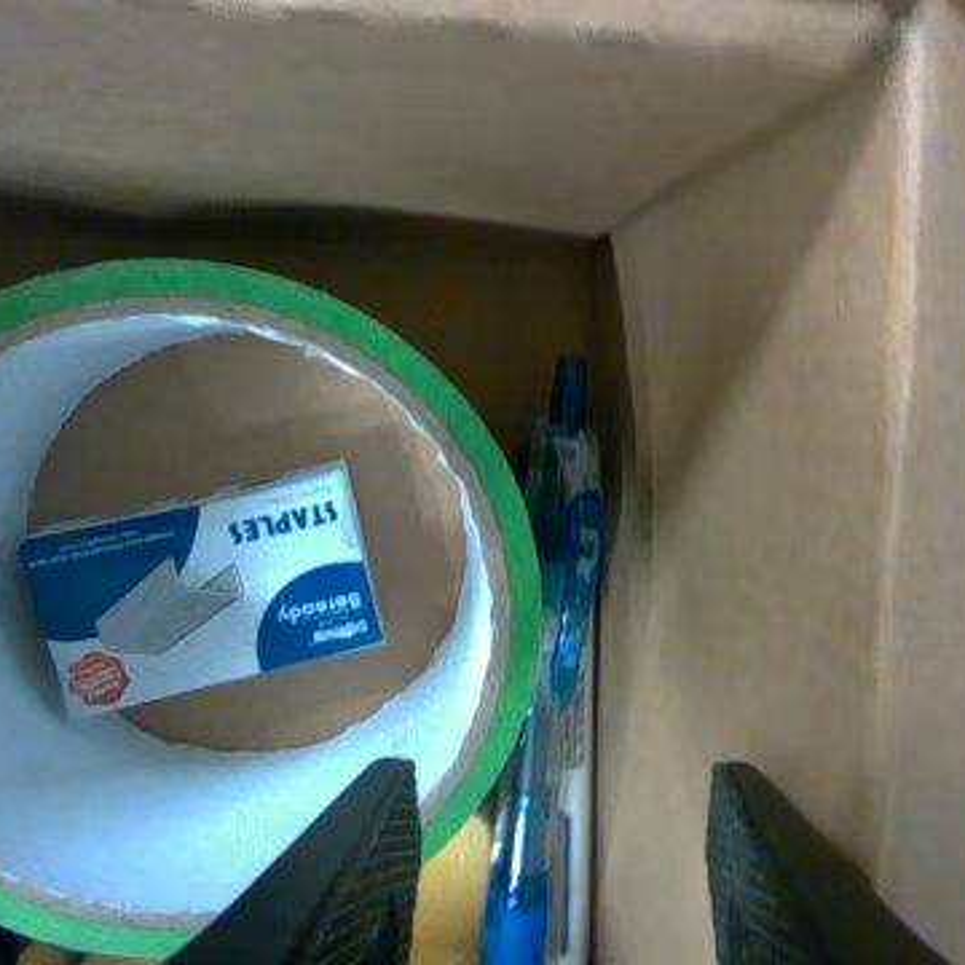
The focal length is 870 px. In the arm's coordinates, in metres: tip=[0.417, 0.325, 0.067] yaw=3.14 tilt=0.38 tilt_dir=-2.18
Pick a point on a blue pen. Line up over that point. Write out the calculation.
Blue pen: pixel (564, 499)
Going straight down, the gripper lands at: (518, 698)
Offset right in the image ~ 0.011 m
Offset up in the image ~ 0.025 m
Image right, in the arm's axes = (cos(yaw), sin(yaw)) = (cos(3.14), sin(3.14)) = (-1.000, 0.002)
Image up, in the arm's axes = (-sin(yaw), cos(yaw)) = (-0.002, -1.000)
Move = offset right * image right + offset up * image up = 0.011 * (-1.000, 0.002) + 0.025 * (-0.002, -1.000) = (-0.011, -0.025) m
New position = tip + move = (0.417, 0.325) + (-0.011, -0.025) = (0.406, 0.300) m
Distance to move = sqrt((-0.011)**2 + (-0.025)**2) = 0.027 m
Already lined up (within 0.02 m)? 0.027 >= 0.02, so no
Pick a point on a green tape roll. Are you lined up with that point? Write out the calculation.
Green tape roll: pixel (76, 290)
Going straight down, the gripper lands at: (518, 698)
Offset right in the image ~ -0.054 m
Offset up in the image ~ 0.056 m
Image right, in the arm's axes = (cos(yaw), sin(yaw)) = (cos(3.14), sin(3.14)) = (-1.000, 0.002)
Image up, in the arm's axes = (-sin(yaw), cos(yaw)) = (-0.002, -1.000)
Move = offset right * image right + offset up * image up = -0.054 * (-1.000, 0.002) + 0.056 * (-0.002, -1.000) = (0.054, -0.056) m
New position = tip + move = (0.417, 0.325) + (0.054, -0.056) = (0.471, 0.269) m
Distance to move = sqrt(0.054**2 + (-0.056)**2) = 0.078 m
Lined up (within 0.02 m)? 0.078 >= 0.02, so no
